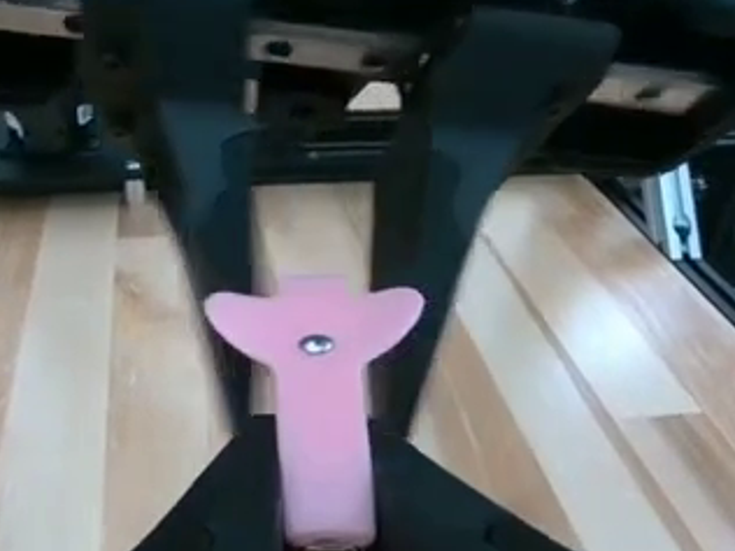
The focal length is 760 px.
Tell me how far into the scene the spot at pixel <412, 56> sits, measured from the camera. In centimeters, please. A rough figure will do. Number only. 16
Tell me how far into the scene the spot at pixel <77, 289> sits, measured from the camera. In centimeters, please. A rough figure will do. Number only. 38
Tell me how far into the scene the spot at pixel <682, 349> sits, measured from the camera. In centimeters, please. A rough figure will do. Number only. 40
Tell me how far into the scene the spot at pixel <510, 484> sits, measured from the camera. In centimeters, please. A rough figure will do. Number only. 31
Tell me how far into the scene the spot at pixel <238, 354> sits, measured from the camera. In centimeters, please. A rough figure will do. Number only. 12
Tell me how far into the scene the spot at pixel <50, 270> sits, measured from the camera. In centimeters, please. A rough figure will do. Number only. 39
